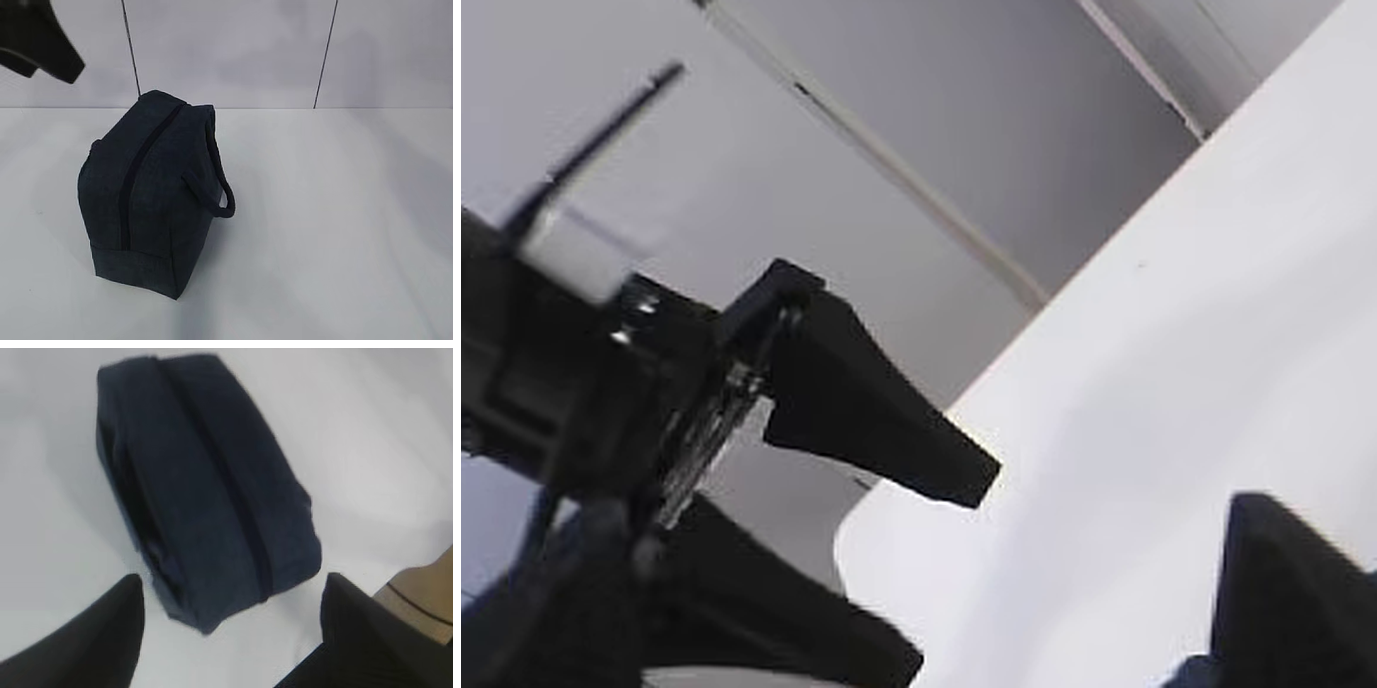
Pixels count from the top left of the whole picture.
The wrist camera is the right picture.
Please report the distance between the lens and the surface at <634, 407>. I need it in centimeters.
About 32.8 centimeters
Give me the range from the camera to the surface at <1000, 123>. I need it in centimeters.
About 159.2 centimeters
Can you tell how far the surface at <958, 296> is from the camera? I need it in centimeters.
About 160.1 centimeters
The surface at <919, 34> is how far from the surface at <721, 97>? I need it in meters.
About 0.286 meters
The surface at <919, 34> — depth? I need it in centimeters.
About 150.4 centimeters
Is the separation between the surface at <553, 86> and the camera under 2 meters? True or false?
True
